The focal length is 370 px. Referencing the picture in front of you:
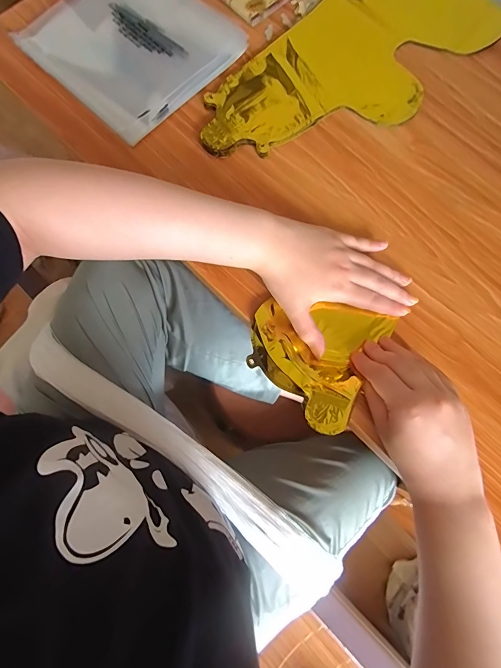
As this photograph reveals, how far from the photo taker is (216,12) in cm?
44.2

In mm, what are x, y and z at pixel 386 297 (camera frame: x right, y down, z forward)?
(139, -39, 384)

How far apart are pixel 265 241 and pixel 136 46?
0.330 metres

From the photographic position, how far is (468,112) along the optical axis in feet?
1.517

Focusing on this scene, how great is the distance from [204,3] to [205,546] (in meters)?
0.612

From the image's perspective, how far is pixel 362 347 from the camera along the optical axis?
0.387 metres

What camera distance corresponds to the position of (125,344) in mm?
550

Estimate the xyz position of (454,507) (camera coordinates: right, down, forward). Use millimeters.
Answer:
(164, 140, 314)

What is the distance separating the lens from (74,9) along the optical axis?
426 millimetres

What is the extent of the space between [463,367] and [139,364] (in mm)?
427

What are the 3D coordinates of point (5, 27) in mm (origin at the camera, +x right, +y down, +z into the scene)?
(-311, -389, 430)

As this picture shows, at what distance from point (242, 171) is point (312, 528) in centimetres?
48.7

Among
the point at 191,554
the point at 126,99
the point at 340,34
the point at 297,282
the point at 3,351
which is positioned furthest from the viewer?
the point at 3,351

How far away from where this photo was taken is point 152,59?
0.432 meters

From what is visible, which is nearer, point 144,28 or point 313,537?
point 144,28

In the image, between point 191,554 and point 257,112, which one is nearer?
point 191,554

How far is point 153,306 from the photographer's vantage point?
0.550 metres

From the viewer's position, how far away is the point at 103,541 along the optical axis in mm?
252

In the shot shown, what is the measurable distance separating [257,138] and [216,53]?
0.126 meters

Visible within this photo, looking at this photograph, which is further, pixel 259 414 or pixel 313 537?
pixel 259 414

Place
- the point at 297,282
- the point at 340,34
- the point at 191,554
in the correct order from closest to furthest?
the point at 191,554, the point at 297,282, the point at 340,34

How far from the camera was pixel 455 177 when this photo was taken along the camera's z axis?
1.428 ft

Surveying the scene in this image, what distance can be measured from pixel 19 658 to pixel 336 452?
0.485 m
